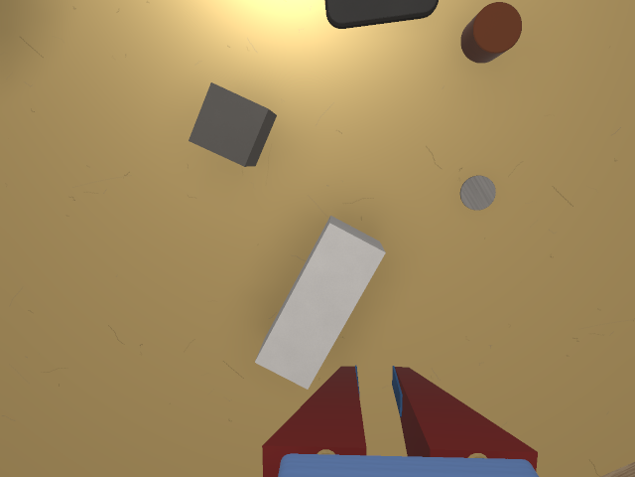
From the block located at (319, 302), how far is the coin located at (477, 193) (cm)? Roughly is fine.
13cm
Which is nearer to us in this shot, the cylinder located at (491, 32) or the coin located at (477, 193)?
The cylinder
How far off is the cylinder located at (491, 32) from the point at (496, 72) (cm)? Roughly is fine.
4cm
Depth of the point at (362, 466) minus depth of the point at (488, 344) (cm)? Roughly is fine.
-23cm
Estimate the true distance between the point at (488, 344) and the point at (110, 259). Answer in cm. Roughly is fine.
28cm
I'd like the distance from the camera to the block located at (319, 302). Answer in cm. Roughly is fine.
28cm
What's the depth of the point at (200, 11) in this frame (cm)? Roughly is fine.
29cm
